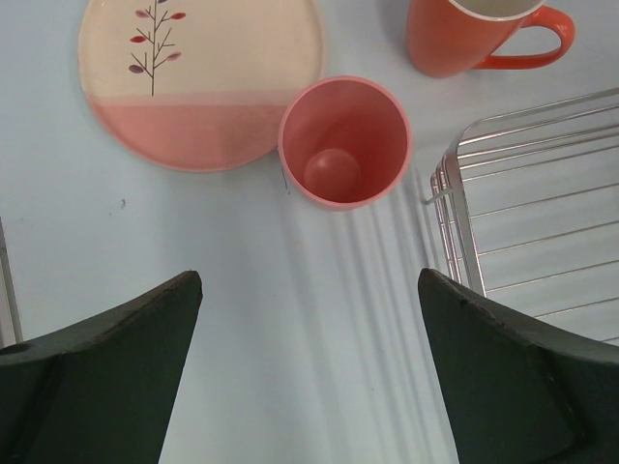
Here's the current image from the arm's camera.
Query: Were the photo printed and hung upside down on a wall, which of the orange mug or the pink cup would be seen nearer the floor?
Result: the orange mug
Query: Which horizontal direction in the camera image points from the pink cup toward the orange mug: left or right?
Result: right
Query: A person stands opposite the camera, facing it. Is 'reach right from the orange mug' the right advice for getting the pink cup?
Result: yes
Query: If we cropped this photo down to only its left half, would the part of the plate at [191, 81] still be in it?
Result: yes
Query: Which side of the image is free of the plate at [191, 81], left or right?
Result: right
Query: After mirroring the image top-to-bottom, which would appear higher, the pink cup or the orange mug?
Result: the pink cup
